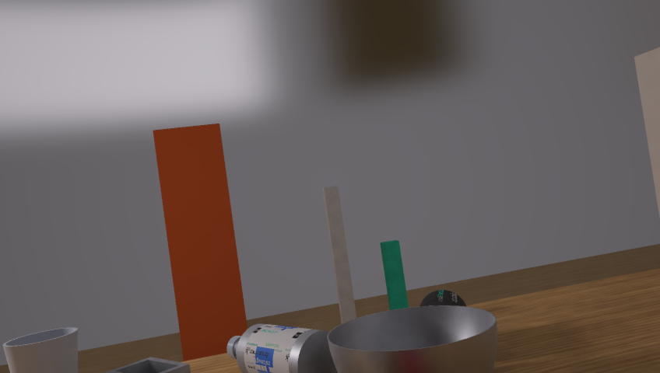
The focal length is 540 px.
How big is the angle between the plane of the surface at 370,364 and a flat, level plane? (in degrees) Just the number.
82
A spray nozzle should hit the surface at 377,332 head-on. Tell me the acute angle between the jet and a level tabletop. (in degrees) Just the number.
11
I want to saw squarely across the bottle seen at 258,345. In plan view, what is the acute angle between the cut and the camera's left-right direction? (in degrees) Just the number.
44
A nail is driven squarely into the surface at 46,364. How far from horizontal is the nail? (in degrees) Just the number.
7
